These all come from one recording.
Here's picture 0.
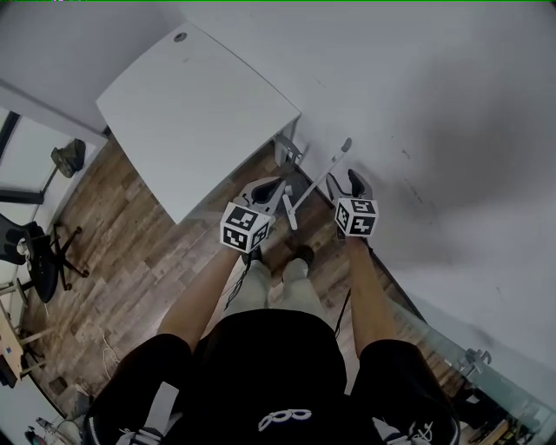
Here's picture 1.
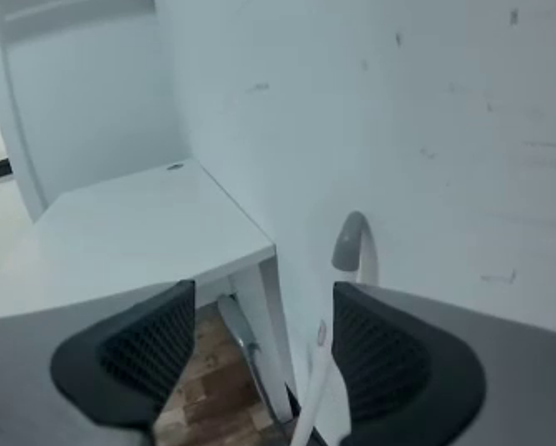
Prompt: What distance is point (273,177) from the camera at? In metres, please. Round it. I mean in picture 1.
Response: Point (273,177) lies at roughly 0.33 metres from the camera.

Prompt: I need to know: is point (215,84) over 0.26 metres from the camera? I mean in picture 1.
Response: yes

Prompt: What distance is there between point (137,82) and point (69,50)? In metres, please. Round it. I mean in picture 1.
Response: distance from point (137,82) to point (69,50) is roughly 0.45 metres

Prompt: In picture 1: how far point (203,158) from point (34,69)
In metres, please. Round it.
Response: From point (203,158) to point (34,69) it is 1.23 metres.

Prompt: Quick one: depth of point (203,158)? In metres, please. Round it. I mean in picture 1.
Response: Judging by eye, point (203,158) is 0.80 metres from the camera.

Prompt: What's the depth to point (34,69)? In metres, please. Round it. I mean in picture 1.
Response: Judging by eye, point (34,69) is 0.84 metres from the camera.

